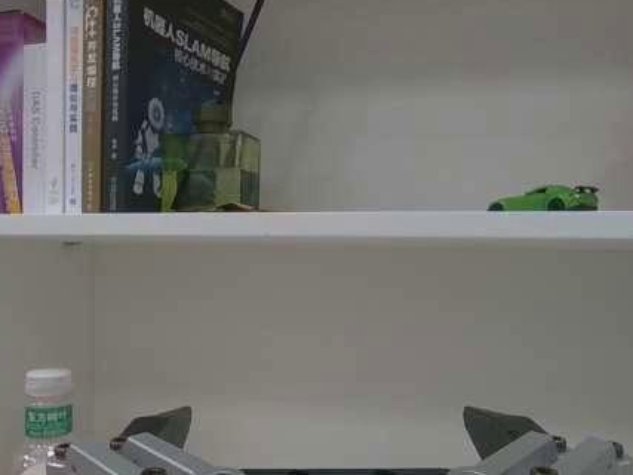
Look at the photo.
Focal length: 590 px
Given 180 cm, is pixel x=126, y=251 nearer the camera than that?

Yep.

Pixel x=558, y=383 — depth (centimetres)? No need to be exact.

60 cm.

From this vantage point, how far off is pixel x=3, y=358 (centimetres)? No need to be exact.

58 cm.

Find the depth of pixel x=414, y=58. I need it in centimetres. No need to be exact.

66 cm.

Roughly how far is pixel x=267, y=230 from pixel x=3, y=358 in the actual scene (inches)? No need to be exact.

14 in.

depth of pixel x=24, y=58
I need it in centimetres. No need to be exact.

56 cm.

